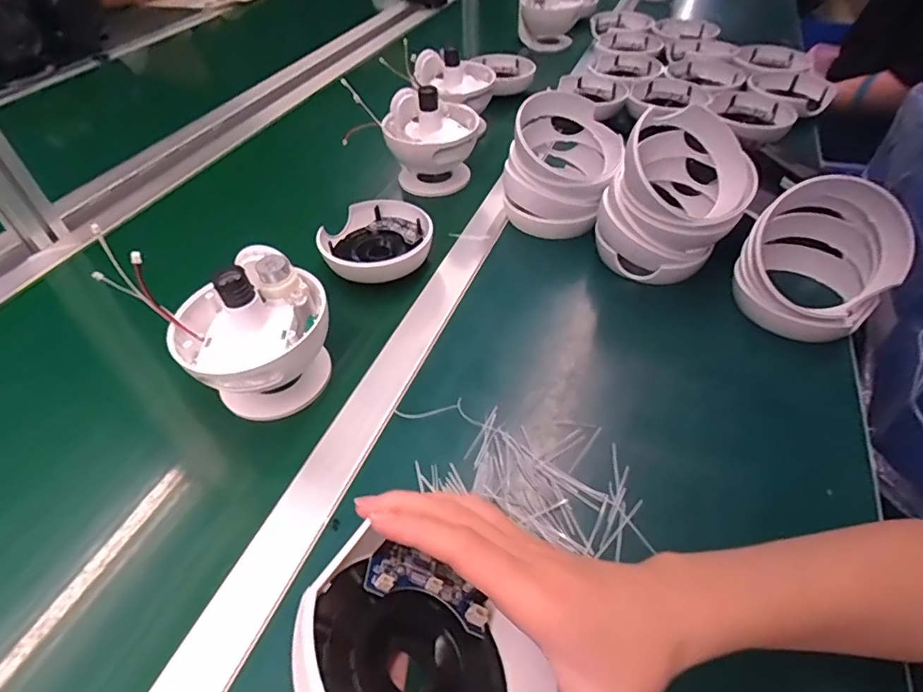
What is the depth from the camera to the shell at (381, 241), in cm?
54.4
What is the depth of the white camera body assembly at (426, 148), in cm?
64.4
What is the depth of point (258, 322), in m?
0.359
